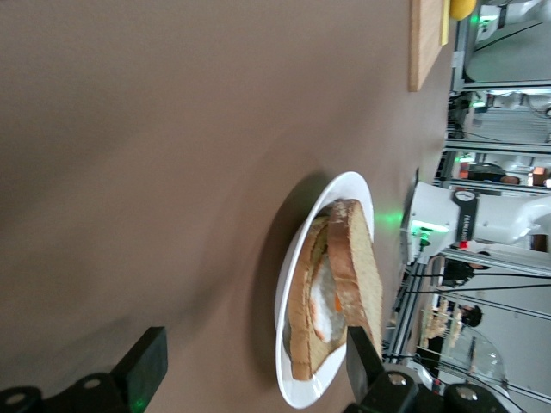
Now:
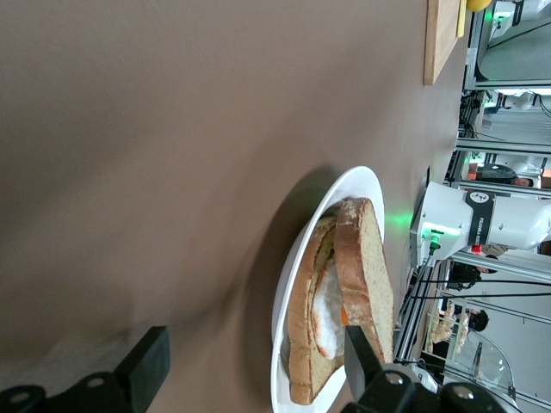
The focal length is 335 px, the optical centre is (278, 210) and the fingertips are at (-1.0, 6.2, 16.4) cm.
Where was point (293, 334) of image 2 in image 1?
[293, 319]
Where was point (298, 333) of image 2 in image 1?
[297, 318]
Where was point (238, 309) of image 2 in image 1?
[245, 297]
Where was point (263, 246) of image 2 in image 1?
[266, 243]
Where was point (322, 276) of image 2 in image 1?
[317, 268]
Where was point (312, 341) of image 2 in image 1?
[310, 325]
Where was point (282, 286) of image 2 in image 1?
[283, 278]
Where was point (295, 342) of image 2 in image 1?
[295, 327]
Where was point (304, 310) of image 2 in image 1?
[302, 298]
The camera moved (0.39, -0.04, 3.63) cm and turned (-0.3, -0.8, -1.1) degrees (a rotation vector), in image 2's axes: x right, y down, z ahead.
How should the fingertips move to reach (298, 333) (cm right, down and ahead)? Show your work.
Match in image 1: (297, 318)
Lens distortion: small
With the camera's turn undone = (297, 318) rotated by (0.3, 0.8, 1.1) degrees = (300, 317)
Shift in y = 317 - 333 = -16 px
Pixels from centre = 317 - 210 = 107 px
Depth = (focal length * move down - pixels from centre * move ahead) / shift = (335 * (-0.04) - 107 * 3.63) / (-16) = (-13.4 - 388.41) / (-16) = -401.81 / (-16) = 25.1 cm
Right of the camera = (x - centre x) * depth / focal length = (298 - 278) * 25.1 / 335 = 1.5 cm
Down from the camera = (y - centre y) * depth / focal length = (333 - 210) * 25.1 / 335 = 9.2 cm
Offset = (right, down, depth) - fingertips = (1.5, 9.2, 25.1) - (-1.0, 6.2, 16.4) = (2.5, 3.0, 8.7) cm
Between the fingers? no
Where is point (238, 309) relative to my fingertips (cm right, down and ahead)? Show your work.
Match in image 1: (245, 297)
Lens distortion: small
With the camera's turn undone = (245, 297) rotated by (0.3, 0.8, 1.1) degrees = (248, 294)
Shift in y = 294 - 309 = -15 px
Pixels from centre = 294 - 210 = 84 px
Depth = (focal length * move down - pixels from centre * move ahead) / shift = (335 * (-0.04) - 84 * 3.63) / (-15) = (-13.4 - 304.92) / (-15) = -318.32 / (-15) = 21.2 cm
Right of the camera = (x - centre x) * depth / focal length = (238 - 278) * 21.2 / 335 = -2.5 cm
Down from the camera = (y - centre y) * depth / focal length = (309 - 210) * 21.2 / 335 = 6.3 cm
Offset = (right, down, depth) - fingertips = (-2.5, 6.3, 21.2) - (-1.0, 6.2, 16.4) = (-1.5, 0.1, 4.8) cm
Between the fingers? no
